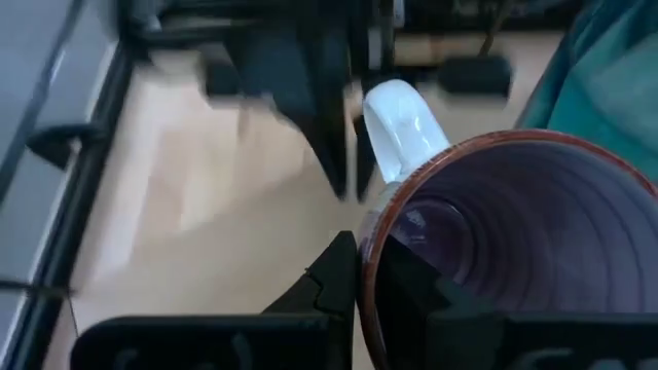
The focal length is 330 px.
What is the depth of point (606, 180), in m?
0.094
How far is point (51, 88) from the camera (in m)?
0.365
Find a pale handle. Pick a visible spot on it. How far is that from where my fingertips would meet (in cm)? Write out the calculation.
Where the fingertips would meet: pixel (362, 246), depth ~ 11.0 cm
Pale handle: pixel (401, 123), depth ~ 10.4 cm
Forward = object depth - fingertip depth = 10.4 - 11.0 = -0.6 cm
Right of the fingertips ~ 1.2 cm
Down from the fingertips ~ -3.9 cm
Straight-line distance = sqrt(forward**2 + right**2 + down**2) = sqrt((-0.6)**2 + 1.2**2 + (-3.9)**2) = 4.1 cm
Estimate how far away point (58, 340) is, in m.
0.284
